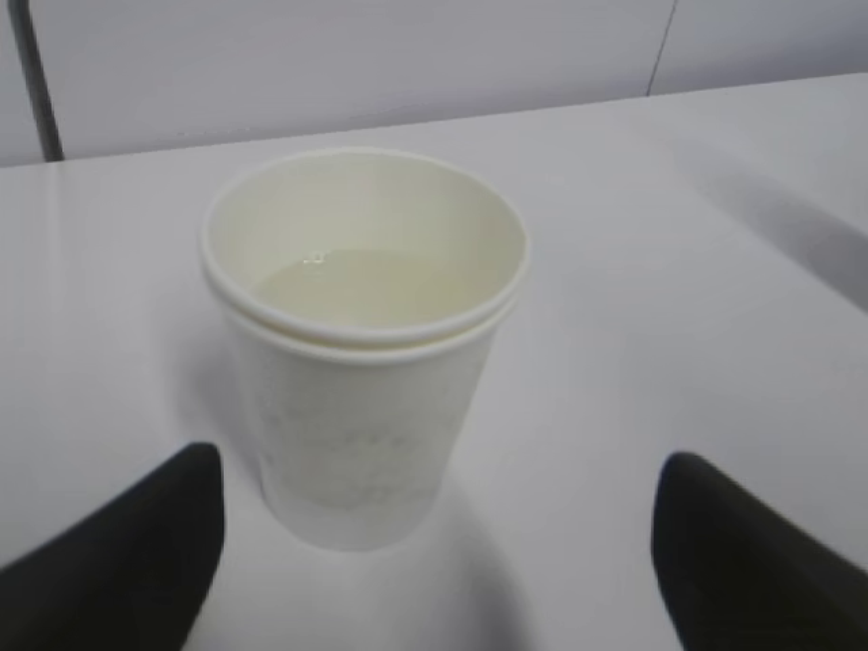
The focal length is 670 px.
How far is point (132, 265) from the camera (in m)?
0.268
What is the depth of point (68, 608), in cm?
6.7
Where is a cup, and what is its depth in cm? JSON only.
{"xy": [357, 407], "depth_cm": 13.9}
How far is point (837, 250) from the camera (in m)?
0.342
